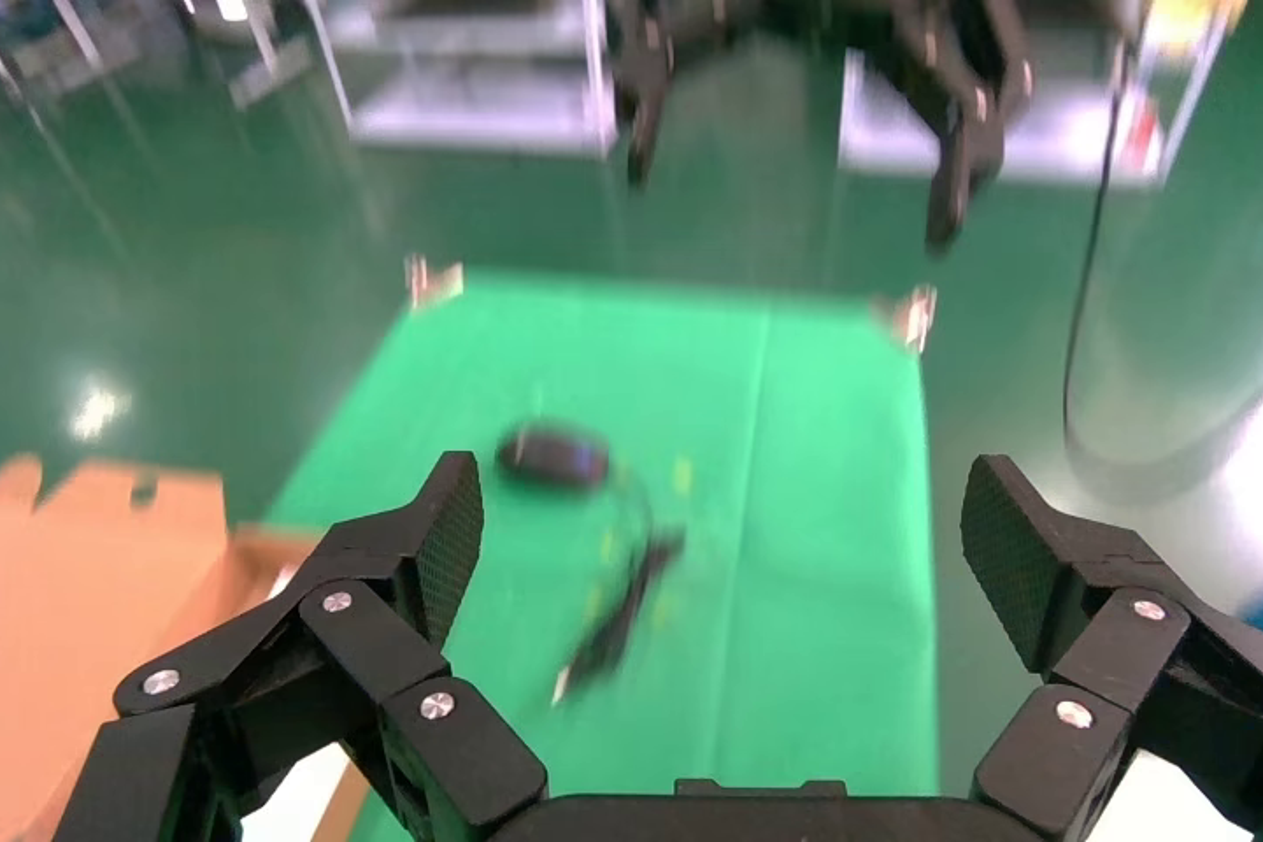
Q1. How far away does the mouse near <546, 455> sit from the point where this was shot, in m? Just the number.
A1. 0.67

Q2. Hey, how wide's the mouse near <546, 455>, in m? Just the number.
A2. 0.05

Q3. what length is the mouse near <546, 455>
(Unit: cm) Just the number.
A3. 10

